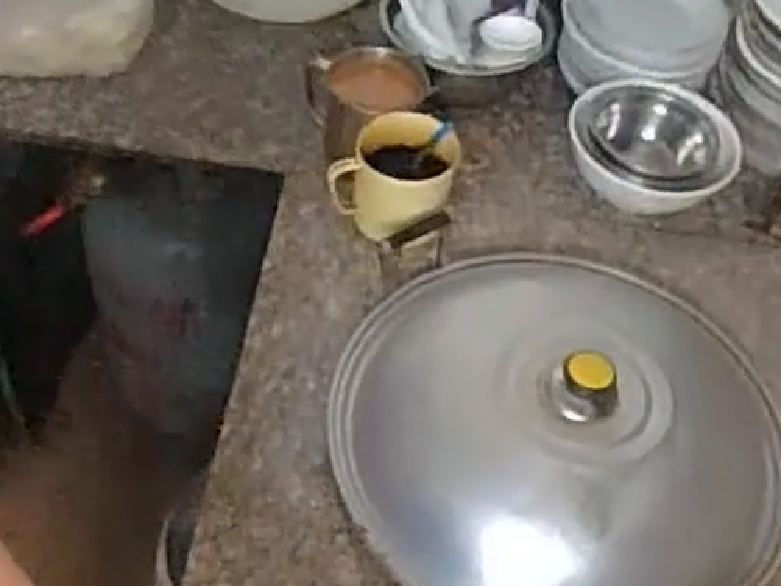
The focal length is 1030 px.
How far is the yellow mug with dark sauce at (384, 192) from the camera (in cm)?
101.4
